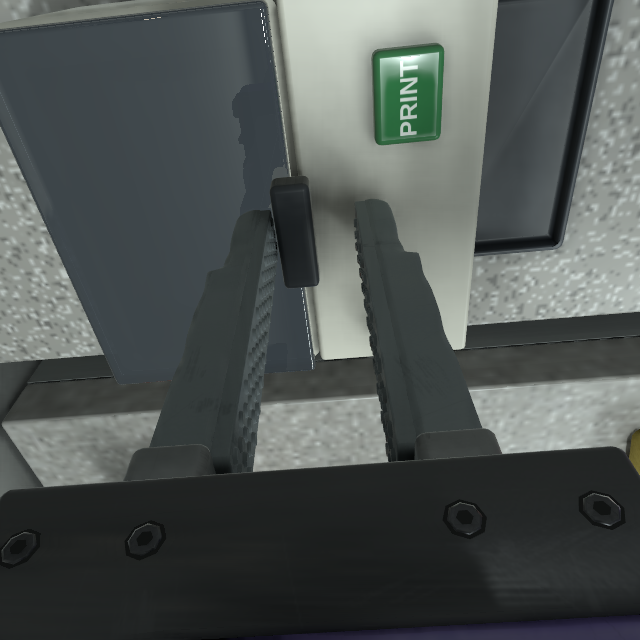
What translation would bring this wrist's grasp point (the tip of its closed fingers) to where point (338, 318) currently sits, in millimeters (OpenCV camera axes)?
(9, 30, 30)

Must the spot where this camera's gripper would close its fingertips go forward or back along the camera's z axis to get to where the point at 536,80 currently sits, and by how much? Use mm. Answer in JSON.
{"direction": "forward", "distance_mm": 41}

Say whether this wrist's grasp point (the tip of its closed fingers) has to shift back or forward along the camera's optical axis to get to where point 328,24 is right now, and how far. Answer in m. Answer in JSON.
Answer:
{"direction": "back", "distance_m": 0.028}

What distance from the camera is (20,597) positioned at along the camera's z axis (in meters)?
0.054

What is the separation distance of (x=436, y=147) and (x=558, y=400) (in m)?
0.232

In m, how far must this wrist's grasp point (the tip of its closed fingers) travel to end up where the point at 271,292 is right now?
0.032

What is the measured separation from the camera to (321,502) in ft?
0.197

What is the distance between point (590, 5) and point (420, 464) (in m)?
0.210

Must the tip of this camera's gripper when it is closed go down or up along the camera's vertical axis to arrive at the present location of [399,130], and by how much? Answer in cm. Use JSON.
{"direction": "up", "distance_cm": 2.6}

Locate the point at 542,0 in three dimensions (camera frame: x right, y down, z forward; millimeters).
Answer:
(85, -122, 190)

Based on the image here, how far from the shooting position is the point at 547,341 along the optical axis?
0.349 meters

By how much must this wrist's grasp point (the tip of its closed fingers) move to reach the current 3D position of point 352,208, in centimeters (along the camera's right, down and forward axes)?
(1.3, -0.7, 0.3)

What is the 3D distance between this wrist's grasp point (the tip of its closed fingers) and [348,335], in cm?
5.2

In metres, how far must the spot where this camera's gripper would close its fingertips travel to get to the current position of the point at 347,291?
0.032

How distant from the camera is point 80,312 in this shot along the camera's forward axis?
0.925 feet

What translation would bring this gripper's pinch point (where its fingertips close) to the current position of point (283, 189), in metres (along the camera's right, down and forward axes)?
(-0.009, -0.008, -0.018)

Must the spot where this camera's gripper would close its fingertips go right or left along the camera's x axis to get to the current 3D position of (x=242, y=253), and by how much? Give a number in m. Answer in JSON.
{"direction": "left", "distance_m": 0.019}

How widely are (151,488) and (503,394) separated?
29.5 cm

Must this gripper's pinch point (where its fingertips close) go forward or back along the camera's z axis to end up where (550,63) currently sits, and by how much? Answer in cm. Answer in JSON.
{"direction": "forward", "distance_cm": 3.7}

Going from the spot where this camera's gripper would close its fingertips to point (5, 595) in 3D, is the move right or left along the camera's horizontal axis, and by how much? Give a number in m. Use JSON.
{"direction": "left", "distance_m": 0.033}
